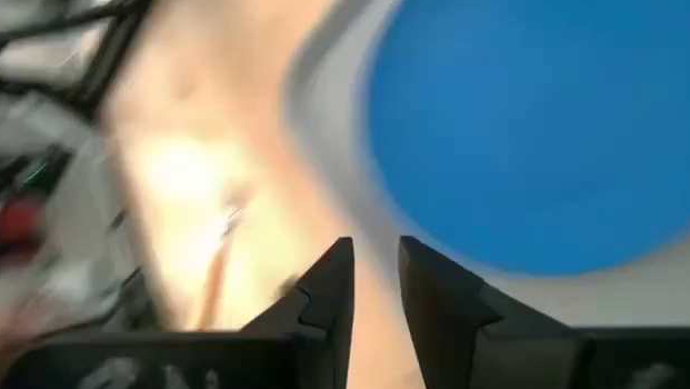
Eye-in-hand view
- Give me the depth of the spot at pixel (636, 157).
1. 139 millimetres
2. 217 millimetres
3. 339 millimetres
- 2.
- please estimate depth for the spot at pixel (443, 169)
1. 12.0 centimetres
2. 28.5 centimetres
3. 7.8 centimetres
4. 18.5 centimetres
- 2.
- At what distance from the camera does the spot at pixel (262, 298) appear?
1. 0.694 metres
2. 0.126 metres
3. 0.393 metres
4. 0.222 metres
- 3.
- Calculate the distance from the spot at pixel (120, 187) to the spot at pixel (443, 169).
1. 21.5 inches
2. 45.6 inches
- 1.
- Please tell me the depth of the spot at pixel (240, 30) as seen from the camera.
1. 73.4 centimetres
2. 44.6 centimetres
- 2.
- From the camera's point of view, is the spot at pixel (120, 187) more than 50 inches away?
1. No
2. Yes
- 1.
